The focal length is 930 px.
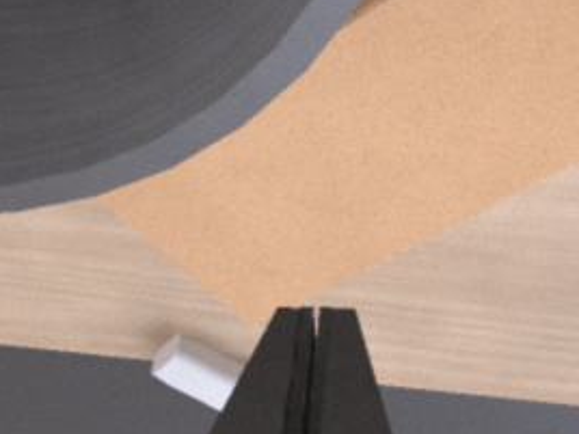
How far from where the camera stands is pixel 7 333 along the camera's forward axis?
0.274m

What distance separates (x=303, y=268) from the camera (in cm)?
20.3

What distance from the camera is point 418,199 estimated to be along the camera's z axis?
187mm

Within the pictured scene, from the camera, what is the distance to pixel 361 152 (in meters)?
0.180

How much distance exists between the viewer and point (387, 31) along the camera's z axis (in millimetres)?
161

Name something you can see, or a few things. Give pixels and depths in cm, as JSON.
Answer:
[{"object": "box", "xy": [420, 98], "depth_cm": 17.0}, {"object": "plug", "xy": [197, 370], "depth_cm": 26.3}]

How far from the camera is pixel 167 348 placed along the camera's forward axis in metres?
0.268
